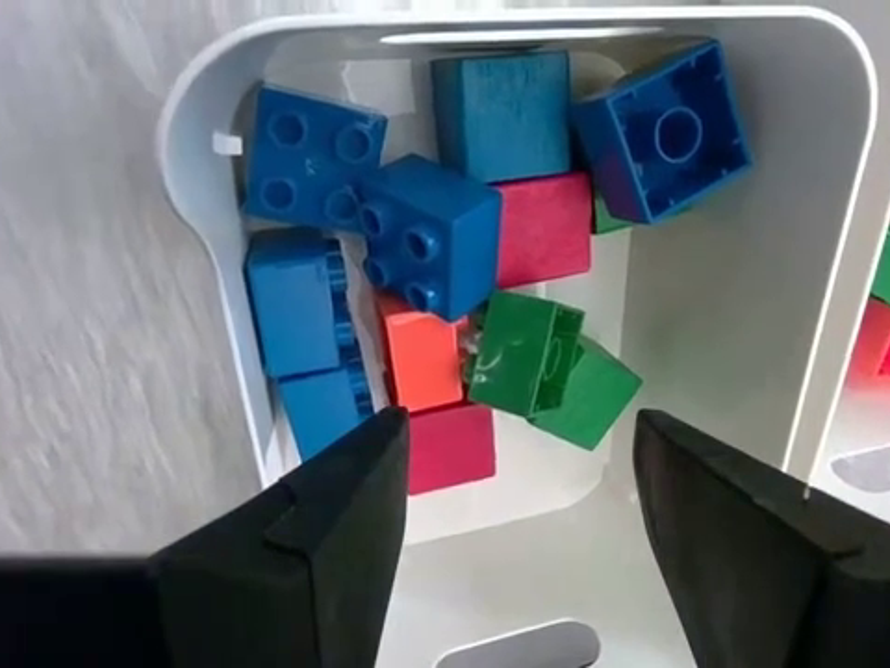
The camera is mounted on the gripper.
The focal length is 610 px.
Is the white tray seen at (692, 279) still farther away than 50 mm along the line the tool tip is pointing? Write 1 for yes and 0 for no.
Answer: 1
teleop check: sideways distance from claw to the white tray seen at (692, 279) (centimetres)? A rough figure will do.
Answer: 6 right
